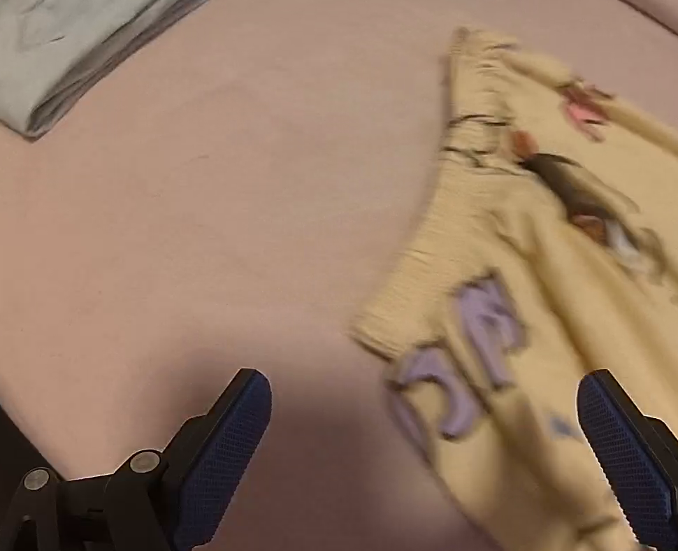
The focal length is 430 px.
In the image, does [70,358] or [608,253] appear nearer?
[70,358]

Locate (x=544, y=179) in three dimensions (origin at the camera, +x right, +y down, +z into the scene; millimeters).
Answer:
(104, -49, 199)

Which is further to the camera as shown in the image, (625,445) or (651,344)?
(651,344)

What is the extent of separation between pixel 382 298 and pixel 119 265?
0.382 feet

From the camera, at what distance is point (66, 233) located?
7.11 inches

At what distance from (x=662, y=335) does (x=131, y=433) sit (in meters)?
0.231

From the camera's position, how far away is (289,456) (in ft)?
0.475

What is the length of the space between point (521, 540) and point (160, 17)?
36.8 centimetres

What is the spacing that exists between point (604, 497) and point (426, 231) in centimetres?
13.7

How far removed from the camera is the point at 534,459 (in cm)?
13.8

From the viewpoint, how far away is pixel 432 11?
0.973 feet

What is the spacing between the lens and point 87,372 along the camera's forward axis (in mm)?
152

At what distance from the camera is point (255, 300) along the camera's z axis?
17.2 cm

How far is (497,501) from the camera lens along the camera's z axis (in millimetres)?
135

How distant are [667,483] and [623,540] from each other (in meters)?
0.115

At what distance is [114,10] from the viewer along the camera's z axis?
221mm

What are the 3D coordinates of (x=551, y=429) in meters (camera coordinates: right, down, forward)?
(0.079, 0.061, 0.144)

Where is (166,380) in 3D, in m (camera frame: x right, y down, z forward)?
(-0.068, 0.040, 0.155)

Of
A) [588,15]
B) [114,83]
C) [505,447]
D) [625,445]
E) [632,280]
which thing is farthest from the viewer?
[588,15]

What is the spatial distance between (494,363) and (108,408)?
0.150m

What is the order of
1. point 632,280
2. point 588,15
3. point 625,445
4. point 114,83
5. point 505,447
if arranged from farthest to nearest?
point 588,15 > point 114,83 > point 632,280 > point 505,447 > point 625,445

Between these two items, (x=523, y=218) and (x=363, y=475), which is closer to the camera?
(x=363, y=475)

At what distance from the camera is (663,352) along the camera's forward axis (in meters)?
0.157
